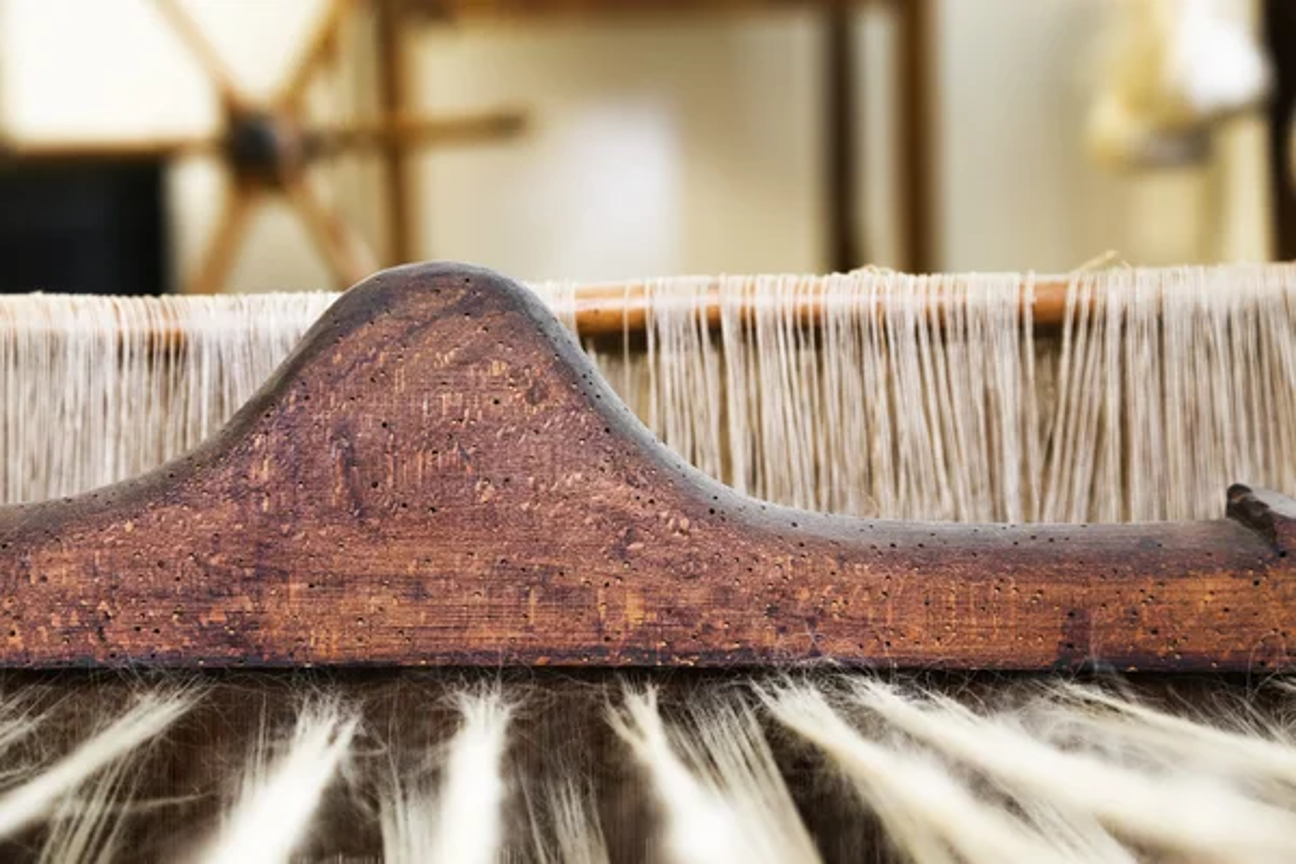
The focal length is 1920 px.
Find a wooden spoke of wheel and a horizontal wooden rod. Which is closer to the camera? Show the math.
Wooden spoke of wheel: pixel (415, 132), depth ≈ 249.9 cm
Horizontal wooden rod: pixel (813, 307), depth ≈ 112.1 cm
Depths: 112.1 < 249.9
Closer to the camera: horizontal wooden rod
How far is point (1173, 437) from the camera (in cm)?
113.6
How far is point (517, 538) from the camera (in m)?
1.024
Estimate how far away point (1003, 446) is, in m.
1.141
